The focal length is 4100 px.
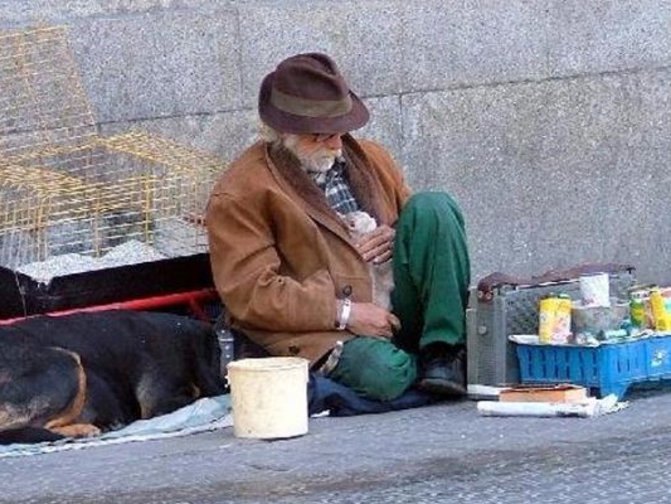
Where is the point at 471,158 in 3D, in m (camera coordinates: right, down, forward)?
(0.57, -0.40, 17.29)

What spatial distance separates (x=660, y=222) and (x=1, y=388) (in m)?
5.96

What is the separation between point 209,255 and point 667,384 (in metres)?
1.69

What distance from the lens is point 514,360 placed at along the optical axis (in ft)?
46.0

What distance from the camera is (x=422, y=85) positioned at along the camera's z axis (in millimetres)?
16940

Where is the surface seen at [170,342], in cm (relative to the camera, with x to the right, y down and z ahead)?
(-56, 31, 1394)

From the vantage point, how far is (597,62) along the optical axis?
58.8ft

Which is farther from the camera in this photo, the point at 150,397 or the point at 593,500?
the point at 150,397

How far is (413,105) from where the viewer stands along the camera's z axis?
16.9 meters

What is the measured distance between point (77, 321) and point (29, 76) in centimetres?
175

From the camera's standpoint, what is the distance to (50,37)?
600 inches

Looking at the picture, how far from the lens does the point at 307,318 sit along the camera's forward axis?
45.1 ft

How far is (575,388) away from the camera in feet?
44.2

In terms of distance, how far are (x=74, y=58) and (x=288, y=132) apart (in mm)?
1604

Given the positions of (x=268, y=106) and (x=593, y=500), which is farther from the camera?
(x=268, y=106)

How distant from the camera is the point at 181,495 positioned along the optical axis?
11482mm

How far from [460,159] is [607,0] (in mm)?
1234

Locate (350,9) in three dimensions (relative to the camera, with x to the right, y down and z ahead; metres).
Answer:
(0.06, -0.98, 16.56)

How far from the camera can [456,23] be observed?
673 inches

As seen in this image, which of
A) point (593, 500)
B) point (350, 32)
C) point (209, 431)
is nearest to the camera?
point (593, 500)

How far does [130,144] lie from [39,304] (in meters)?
1.35

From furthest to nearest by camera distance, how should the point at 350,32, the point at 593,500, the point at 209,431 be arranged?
1. the point at 350,32
2. the point at 209,431
3. the point at 593,500

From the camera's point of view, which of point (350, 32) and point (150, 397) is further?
point (350, 32)
